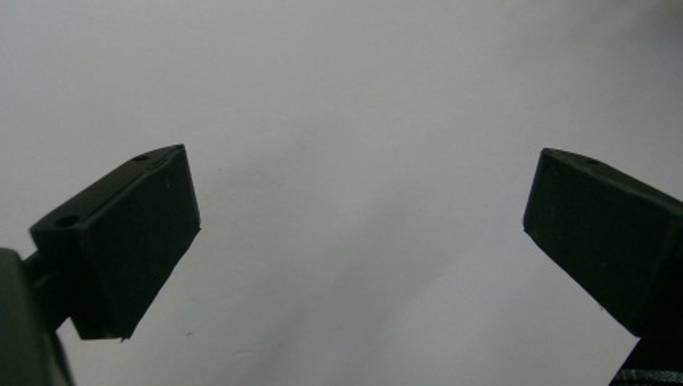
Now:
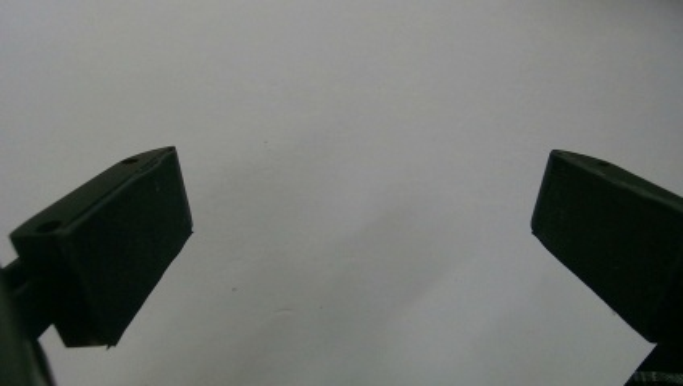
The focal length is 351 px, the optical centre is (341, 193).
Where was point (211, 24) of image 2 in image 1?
[161, 48]
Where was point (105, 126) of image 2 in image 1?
[51, 169]
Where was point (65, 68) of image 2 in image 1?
[6, 109]
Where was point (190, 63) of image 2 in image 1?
[140, 92]
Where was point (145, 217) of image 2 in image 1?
on the gripper
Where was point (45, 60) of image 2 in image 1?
out of view
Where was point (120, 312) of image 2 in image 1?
on the gripper
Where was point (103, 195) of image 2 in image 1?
on the gripper
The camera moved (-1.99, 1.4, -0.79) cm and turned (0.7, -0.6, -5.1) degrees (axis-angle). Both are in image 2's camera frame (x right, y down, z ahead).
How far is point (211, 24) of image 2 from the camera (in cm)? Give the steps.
In image 1: (161, 48)
Lens distortion: small
Without the rotation = (161, 48) rotated by (-0.7, 0.6, 5.1) degrees = (180, 39)
Shift in x = 180 − 211 = -31 px
Pixels from centre = 180 − 341 = -161 px
Depth = (focal length × move right − pixels from centre × move ahead) ÷ shift = (351 × (-1.99) − (-161) × (-0.79)) ÷ (-31) = (-698.49 − 127.19) ÷ (-31) = -825.68 ÷ (-31) = 26.6 cm
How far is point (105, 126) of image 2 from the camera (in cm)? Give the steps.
In image 1: (51, 169)
Lens distortion: small
Without the rotation = (51, 169) rotated by (-0.7, 0.6, 5.1) degrees = (61, 148)
Shift in x = 61 − 105 = -44 px
Pixels from centre = 61 − 341 = -280 px
Depth = (focal length × move right − pixels from centre × move ahead) ÷ shift = (351 × (-1.99) − (-280) × (-0.79)) ÷ (-44) = (-698.49 − 221.2) ÷ (-44) = -919.69 ÷ (-44) = 20.9 cm
